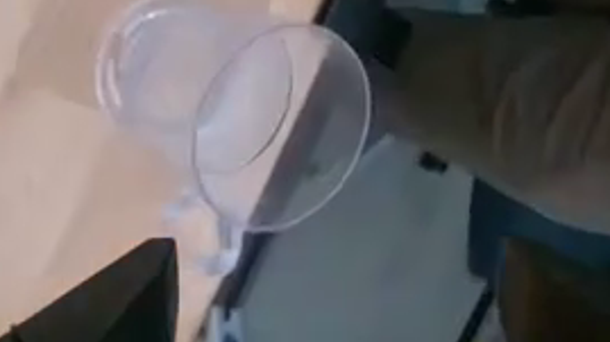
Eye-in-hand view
> please estimate depth for point (431, 279)
[m] Just the number.
1.93
> What distance is point (397, 200) from the camera at? [m] Just the number.
1.73
> I'd like the distance from the camera to point (431, 286). [m] Just the number.
1.94
> Along the viewing direction, how far away is point (382, 159)? [m] Just the number.
1.65
> Does point (46, 245) lie beyond 0.1 m of the camera?
yes
> depth check: point (407, 209) beyond point (218, 35)?
yes
